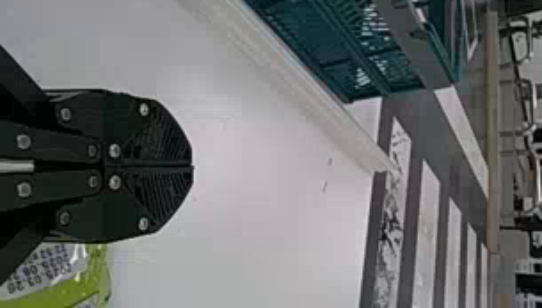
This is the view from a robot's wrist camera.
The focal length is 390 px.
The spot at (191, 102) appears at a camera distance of 33.9 centimetres.
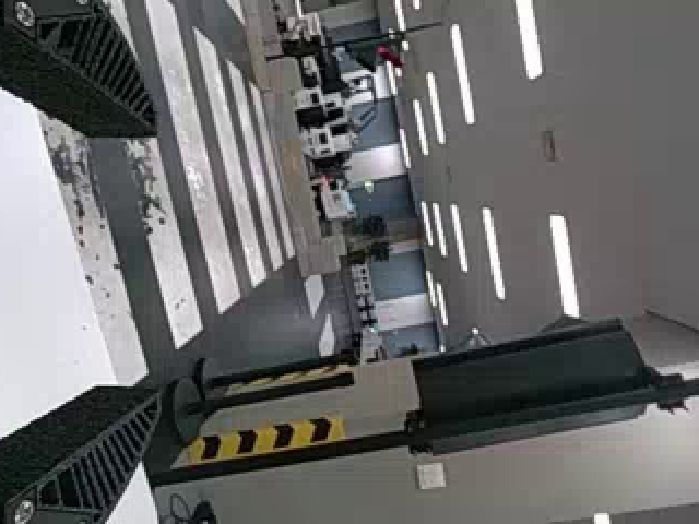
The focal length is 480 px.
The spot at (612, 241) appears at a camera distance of 320.6 centimetres.
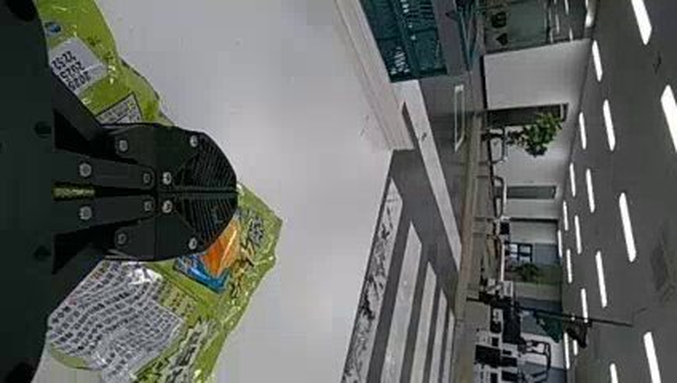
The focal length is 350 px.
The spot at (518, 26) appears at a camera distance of 769.8 centimetres.
